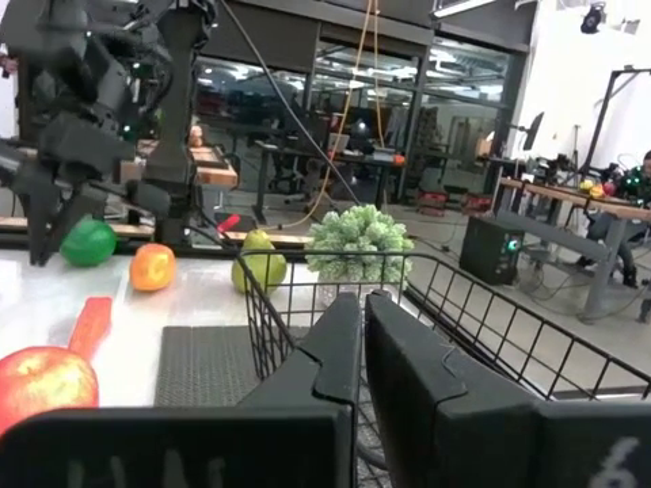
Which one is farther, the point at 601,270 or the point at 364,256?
the point at 601,270

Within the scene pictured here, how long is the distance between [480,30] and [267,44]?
244.4 cm

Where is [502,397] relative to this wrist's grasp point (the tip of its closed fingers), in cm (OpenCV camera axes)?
(1.2, 0.3, -5.1)

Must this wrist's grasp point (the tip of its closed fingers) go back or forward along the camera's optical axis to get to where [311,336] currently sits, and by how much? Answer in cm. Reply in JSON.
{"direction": "back", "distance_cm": 3.0}

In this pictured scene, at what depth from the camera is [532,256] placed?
149.11 inches

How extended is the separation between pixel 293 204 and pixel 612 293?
318.1 cm

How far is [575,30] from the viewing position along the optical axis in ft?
15.177

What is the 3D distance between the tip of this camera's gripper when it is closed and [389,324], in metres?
0.024

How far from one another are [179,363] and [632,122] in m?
4.699

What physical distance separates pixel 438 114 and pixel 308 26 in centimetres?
177.5

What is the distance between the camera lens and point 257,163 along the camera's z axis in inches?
187.20

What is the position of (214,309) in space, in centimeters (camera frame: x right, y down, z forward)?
(-14.4, 8.6, 57.7)

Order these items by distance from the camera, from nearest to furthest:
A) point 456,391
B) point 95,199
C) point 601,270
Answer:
point 456,391 → point 95,199 → point 601,270

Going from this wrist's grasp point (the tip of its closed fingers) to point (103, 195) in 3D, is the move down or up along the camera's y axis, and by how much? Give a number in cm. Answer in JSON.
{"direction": "up", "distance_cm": 6.4}

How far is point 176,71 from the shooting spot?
0.648 metres

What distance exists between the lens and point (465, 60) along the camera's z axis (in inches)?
195.55

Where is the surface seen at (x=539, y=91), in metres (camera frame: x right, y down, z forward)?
(2.399, -1.713, 4.867)

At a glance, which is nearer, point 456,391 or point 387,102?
point 456,391

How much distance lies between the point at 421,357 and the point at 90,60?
42.8cm

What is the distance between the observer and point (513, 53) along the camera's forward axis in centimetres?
504.5

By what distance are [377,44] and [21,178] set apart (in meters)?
4.650

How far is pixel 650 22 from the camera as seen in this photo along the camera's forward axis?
4146 millimetres

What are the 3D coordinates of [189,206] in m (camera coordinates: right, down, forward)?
(-0.229, -0.063, 0.741)

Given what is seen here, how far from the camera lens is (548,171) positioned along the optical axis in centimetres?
363.1

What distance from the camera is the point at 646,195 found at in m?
3.201

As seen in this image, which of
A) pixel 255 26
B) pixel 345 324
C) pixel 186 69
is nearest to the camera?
pixel 345 324

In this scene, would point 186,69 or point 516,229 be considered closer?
point 186,69
